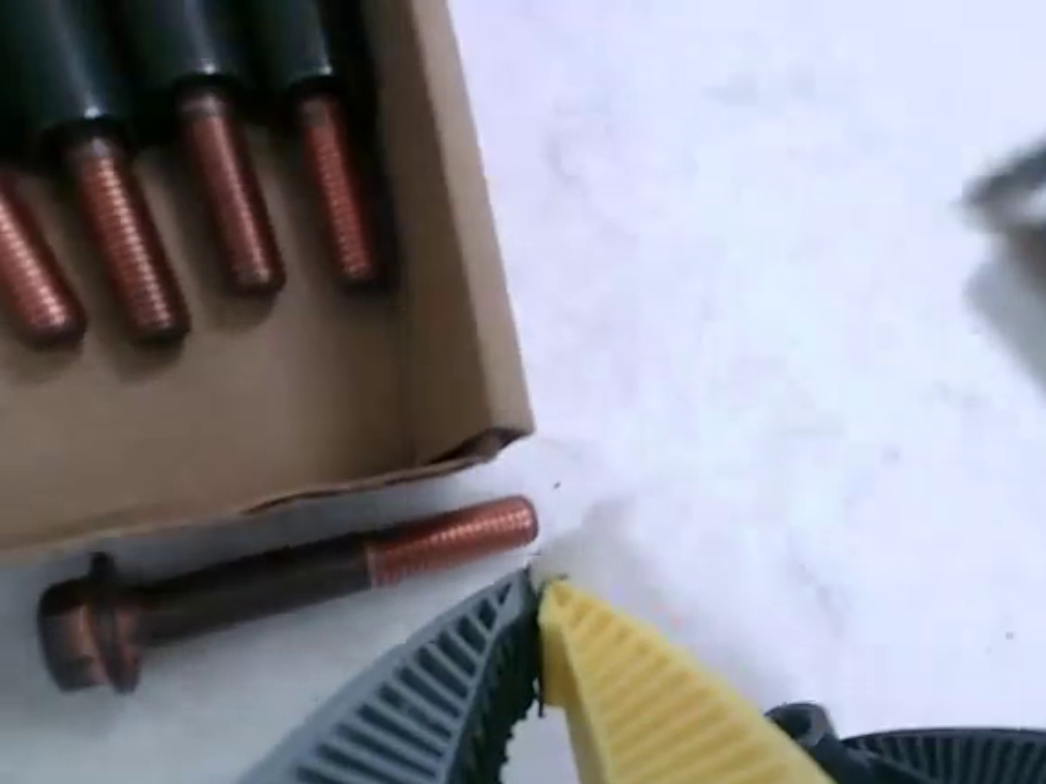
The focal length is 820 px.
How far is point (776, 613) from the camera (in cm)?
18.0
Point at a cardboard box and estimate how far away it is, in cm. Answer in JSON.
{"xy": [328, 392], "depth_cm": 15.7}
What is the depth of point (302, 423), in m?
0.155
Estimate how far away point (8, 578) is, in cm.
13.7
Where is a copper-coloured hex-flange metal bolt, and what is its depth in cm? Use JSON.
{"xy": [35, 291], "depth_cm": 13.7}
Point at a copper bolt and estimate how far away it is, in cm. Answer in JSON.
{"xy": [119, 220], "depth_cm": 14.2}
